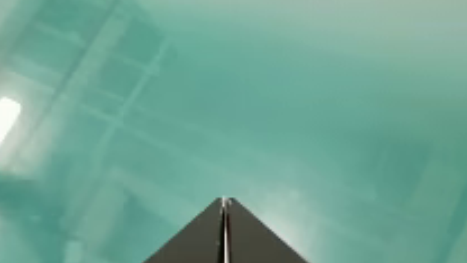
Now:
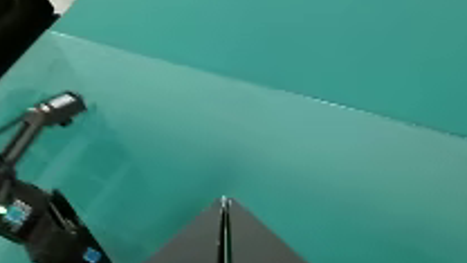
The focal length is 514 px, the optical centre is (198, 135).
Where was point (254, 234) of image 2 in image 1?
on the gripper
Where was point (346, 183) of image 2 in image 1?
[391, 37]
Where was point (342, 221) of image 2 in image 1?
[385, 84]
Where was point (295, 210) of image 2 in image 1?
[326, 75]
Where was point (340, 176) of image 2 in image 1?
[382, 29]
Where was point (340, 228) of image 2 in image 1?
[382, 92]
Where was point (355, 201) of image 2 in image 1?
[402, 58]
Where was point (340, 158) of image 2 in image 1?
[382, 7]
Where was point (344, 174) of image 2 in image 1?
[388, 26]
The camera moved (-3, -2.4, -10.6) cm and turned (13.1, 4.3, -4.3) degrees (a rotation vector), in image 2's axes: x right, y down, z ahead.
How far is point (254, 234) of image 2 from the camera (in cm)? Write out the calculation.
Same point in image 1: it moves with the camera, so can't triangulate
Estimated depth: about 13.4 cm
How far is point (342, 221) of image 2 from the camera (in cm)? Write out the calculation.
Same point in image 1: (385, 84)
Lens distortion: small
Without the rotation = (385, 84) rotated by (-13.1, -4.3, 4.3) degrees = (342, 214)
Shift in y = 214 - 221 = -7 px, too small to triangulate
Estimated depth: about 62.1 cm
